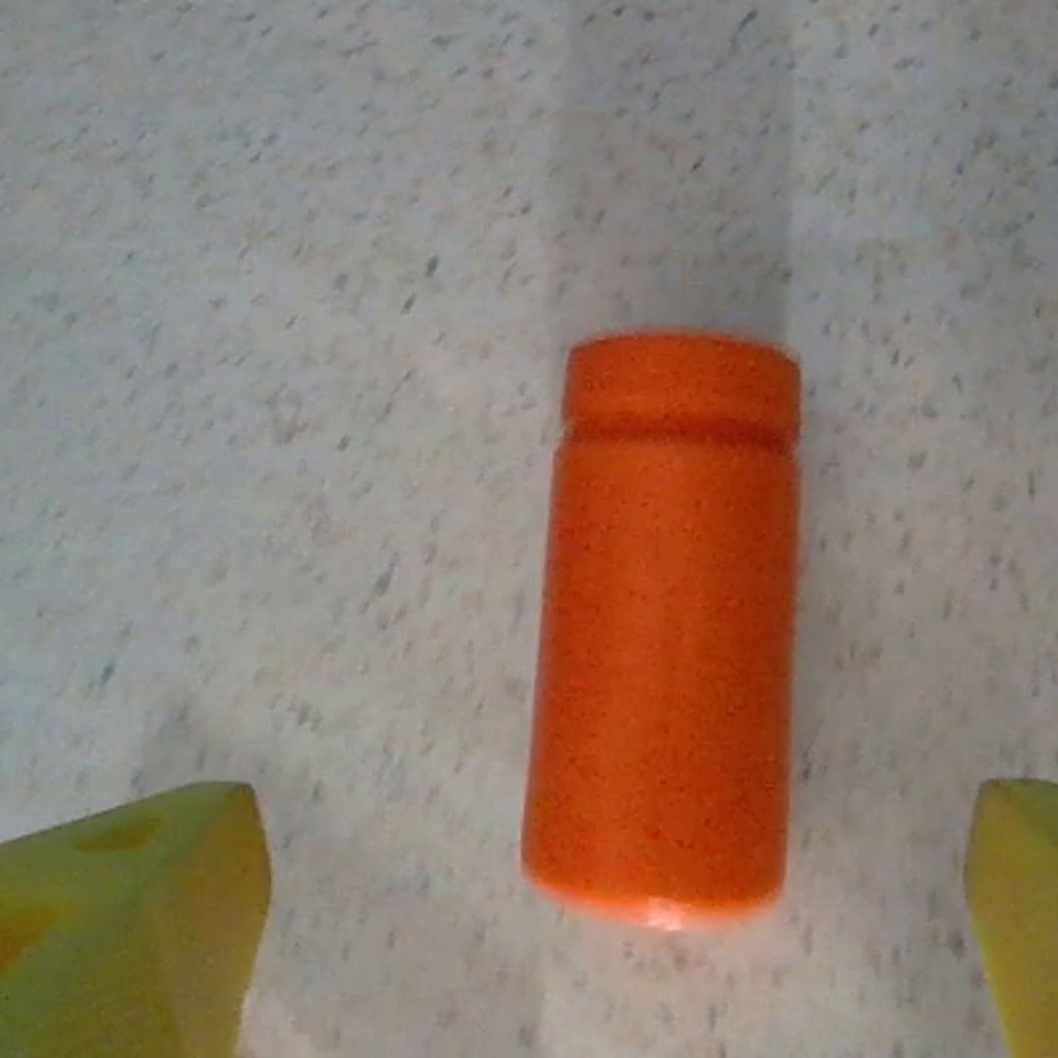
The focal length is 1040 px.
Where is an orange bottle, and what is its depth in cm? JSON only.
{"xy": [657, 796], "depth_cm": 18.9}
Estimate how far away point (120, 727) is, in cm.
27.8
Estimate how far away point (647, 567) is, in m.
0.196
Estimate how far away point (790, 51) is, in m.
0.260
